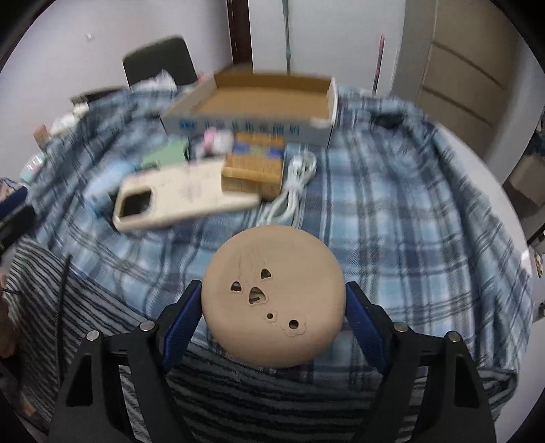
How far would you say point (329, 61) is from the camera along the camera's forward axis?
96.8 centimetres

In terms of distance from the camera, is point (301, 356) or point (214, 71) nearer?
point (301, 356)

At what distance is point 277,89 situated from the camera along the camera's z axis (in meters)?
0.336

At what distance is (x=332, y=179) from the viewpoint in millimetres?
208

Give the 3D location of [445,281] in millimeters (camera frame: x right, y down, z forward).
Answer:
(156, 49, 135)

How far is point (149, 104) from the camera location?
308 mm

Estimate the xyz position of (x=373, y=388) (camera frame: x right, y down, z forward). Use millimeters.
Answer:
(69, 109, 98)

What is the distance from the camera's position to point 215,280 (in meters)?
0.104

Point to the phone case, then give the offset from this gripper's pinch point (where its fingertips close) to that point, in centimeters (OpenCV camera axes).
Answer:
(181, 201), offset (-8.2, -6.0, 4.6)

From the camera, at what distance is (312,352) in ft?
0.291

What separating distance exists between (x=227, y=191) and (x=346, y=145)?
0.535ft

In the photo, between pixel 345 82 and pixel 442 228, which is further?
pixel 345 82

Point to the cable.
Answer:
(293, 184)

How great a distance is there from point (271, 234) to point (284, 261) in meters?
0.017

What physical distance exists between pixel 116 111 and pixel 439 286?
1.844ft

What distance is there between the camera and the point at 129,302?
0.135 metres

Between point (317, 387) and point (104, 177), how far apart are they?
0.292 metres

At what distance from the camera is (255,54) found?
1.024m

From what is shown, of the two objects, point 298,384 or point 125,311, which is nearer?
point 298,384
